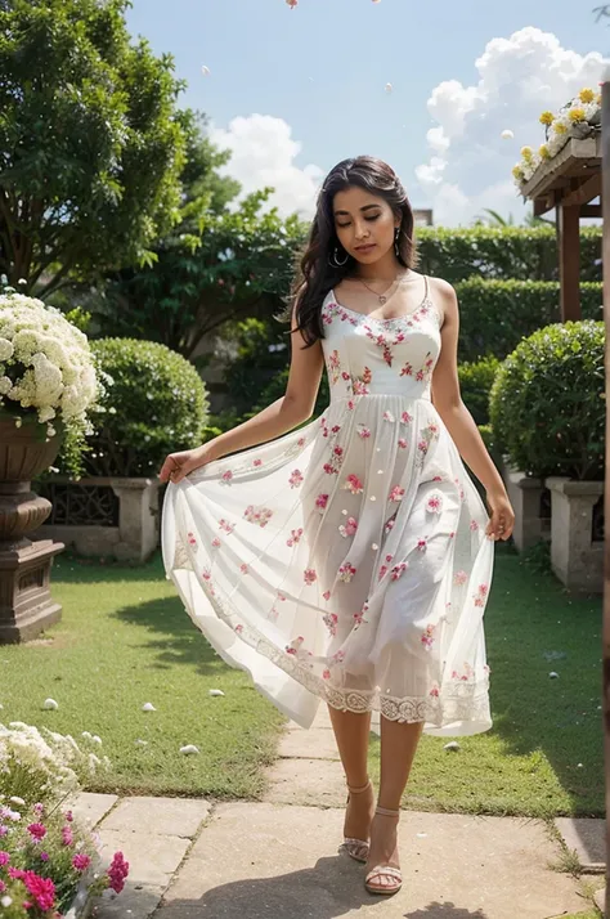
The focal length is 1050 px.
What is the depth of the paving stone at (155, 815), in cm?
325.4
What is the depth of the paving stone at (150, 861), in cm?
297.1
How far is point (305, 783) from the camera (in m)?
3.648
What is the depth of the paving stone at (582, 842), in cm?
310.0
